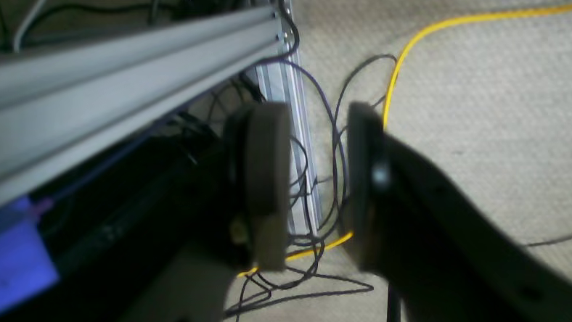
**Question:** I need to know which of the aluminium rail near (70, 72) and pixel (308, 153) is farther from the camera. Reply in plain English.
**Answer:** When the aluminium rail near (70, 72) and pixel (308, 153) are compared by camera distance, the farther is pixel (308, 153).

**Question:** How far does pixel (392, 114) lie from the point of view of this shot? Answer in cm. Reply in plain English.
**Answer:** The camera sees pixel (392, 114) at a depth of 65.0cm.

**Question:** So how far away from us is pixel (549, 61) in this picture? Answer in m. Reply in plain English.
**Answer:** From the viewpoint of this photo, pixel (549, 61) is 0.553m away.

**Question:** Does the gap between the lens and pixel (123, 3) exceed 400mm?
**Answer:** yes

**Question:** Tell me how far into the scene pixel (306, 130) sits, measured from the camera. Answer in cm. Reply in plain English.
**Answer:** Along the camera's viewing axis, pixel (306, 130) is 69.9cm out.

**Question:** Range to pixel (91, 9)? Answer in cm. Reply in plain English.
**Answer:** Pixel (91, 9) lies at roughly 72.4cm from the camera.

